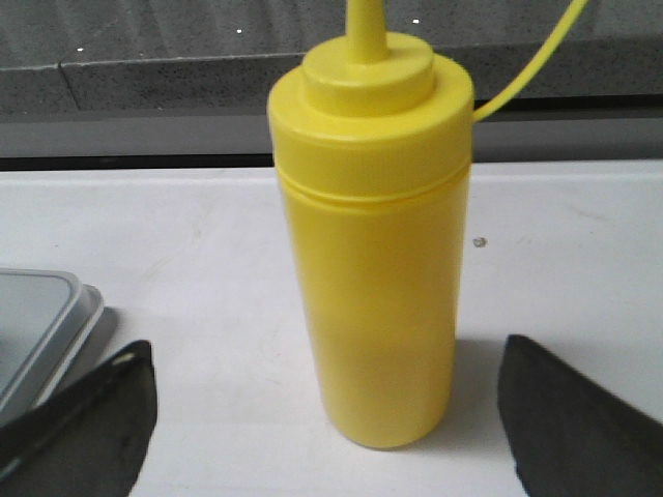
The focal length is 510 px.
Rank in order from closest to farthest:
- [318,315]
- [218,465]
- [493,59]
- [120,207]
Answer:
[318,315] → [218,465] → [493,59] → [120,207]

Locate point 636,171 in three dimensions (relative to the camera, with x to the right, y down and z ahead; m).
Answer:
(0.222, -0.047, 0.371)

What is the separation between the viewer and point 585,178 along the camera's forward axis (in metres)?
0.37

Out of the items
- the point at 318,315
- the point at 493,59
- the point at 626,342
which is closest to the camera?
the point at 318,315

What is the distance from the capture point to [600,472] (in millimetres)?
77

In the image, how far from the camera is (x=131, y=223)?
0.39 metres

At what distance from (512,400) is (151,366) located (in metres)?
0.08

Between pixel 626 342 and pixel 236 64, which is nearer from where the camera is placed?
pixel 626 342

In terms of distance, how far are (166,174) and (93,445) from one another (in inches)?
14.82

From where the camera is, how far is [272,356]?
0.28 metres

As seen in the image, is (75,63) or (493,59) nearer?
(493,59)

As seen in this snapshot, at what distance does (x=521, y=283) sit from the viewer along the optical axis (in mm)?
304

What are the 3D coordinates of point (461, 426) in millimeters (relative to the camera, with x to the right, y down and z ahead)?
(63, 89, 242)

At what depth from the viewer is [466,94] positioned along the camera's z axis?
0.468ft

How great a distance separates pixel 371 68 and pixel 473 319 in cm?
18.9

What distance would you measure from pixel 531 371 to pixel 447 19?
343mm

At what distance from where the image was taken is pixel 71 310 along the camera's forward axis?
0.913 ft

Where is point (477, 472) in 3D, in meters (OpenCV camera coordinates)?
(0.065, 0.103, 0.225)

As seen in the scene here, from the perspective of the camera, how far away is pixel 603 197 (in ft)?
1.16

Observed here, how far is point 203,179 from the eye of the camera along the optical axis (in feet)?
1.39

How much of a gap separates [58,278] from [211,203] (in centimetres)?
13.1

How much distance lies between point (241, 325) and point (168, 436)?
7.2cm

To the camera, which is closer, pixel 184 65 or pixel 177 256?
pixel 177 256
